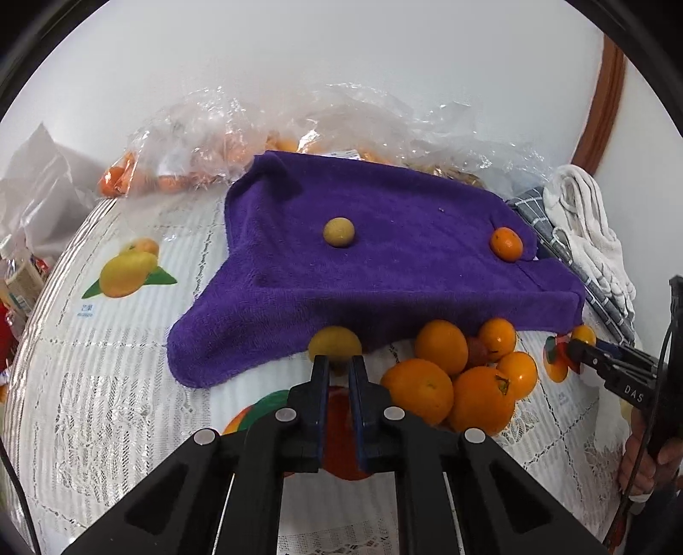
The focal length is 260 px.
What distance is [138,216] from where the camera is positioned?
20.1 centimetres

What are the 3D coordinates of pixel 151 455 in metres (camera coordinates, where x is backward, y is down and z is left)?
(-0.088, 0.079, 0.093)

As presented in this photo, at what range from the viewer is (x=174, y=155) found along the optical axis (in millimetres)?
213

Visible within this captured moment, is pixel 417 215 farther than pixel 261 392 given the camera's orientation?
Yes

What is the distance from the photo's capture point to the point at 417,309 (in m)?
0.145

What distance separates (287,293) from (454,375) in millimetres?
101

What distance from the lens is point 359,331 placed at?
144 mm

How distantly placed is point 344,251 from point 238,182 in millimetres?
104

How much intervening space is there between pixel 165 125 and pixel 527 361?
39.5cm

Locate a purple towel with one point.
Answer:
(384, 239)

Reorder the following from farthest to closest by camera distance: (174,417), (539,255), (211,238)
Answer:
(539,255)
(211,238)
(174,417)

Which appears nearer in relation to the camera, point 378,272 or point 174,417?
point 174,417

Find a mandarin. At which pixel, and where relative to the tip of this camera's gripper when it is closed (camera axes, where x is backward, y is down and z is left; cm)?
(506,243), offset (-11.2, -9.2, -18.6)

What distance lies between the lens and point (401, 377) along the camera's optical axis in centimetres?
12.0

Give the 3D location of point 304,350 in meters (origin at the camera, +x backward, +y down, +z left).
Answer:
(-0.147, 0.031, 0.019)

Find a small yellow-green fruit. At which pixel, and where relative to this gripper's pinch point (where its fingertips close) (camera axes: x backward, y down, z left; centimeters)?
(338, 232), offset (-6.6, -8.3, -0.1)

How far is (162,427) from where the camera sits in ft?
0.328

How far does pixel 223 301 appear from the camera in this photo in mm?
119

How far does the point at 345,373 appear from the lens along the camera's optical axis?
0.131 meters

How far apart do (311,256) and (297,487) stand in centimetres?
15.3
